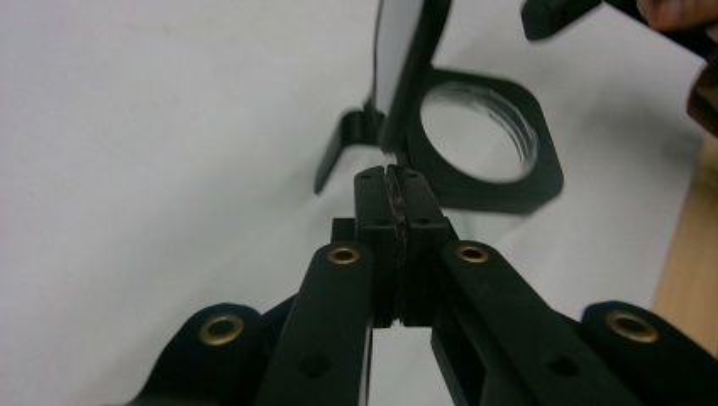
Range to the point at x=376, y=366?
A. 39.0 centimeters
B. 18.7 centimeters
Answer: B
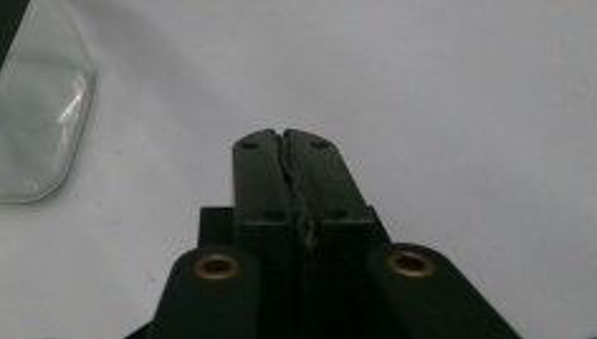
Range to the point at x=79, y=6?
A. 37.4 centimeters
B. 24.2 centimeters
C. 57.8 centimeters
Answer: B
